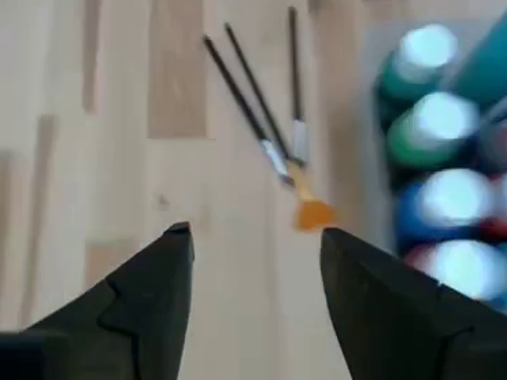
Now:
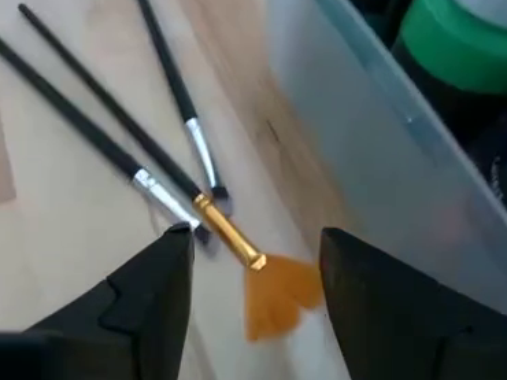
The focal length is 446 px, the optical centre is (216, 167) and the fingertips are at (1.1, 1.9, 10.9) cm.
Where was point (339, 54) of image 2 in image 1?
[368, 127]
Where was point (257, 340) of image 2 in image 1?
[299, 231]
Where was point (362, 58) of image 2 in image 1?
[373, 136]
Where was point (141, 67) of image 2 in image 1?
[281, 80]
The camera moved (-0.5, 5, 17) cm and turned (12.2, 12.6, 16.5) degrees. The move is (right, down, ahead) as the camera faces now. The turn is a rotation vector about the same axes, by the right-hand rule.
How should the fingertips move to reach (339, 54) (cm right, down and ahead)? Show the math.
Match in image 1: (368, 127)
Lens distortion: small
Corrected for the turn = (368, 127) rotated by (-12.2, -12.6, -16.5) degrees = (262, 195)
Parallax in y = 195 - 54 = 141 px
Pixels from centre = 195 - 167 = 28 px
Depth = (focal length · move down - pixels from centre · move ahead) / parallax = (446 · 5 - 28 · 17) / 141 = (2230 - 476) / 141 = 1754 / 141 = 12.4 cm
Right of the camera = (x - centre x) · depth / focal length = (339 - 216) · 12.4 / 446 = 3.4 cm
Down from the camera = (y - centre y) · depth / focal length = (54 - 167) · 12.4 / 446 = -3.1 cm
From the fingertips = (right, down, depth) - fingertips = (3.4, -3.1, 12.4) - (1.1, 1.9, 10.9) = (2.3, -5.0, 1.5) cm
Would the fingertips close on that exact spot? no
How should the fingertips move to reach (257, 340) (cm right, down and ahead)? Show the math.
Match in image 1: (299, 231)
Lens distortion: small, but there's too little parallax to triangulate reliably
Estimated depth ≈ 13.6 cm
Right of the camera = (x - centre x) · depth / focal length = (257 - 216) · 13.6 / 446 = 1.3 cm
Down from the camera = (y - centre y) · depth / focal length = (340 - 167) · 13.6 / 446 = 5.3 cm
From the fingertips = (right, down, depth) - fingertips = (1.3, 5.3, 13.6) - (1.1, 1.9, 10.9) = (0.2, 3.4, 2.7) cm
Would the fingertips close on that exact spot? no
